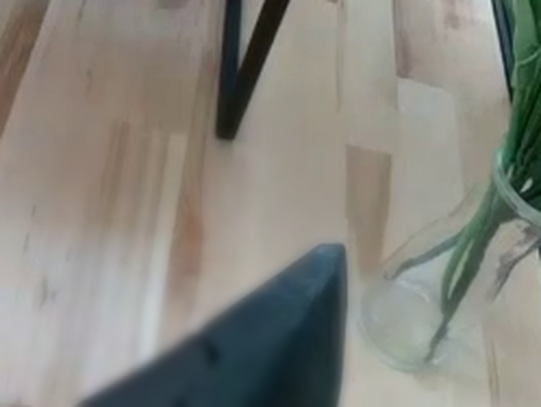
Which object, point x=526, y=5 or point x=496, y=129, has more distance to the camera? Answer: point x=496, y=129
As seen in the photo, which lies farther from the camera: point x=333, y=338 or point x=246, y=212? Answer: point x=246, y=212
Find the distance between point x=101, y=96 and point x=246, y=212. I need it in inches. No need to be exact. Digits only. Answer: 4
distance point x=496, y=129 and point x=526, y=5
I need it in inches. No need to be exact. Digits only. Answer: 11
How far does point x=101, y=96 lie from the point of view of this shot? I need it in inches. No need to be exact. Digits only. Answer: 16
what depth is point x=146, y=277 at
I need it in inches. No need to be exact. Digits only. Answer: 14
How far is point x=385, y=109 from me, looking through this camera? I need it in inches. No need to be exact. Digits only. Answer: 18
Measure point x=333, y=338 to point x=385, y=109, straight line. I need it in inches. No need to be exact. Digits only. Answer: 15
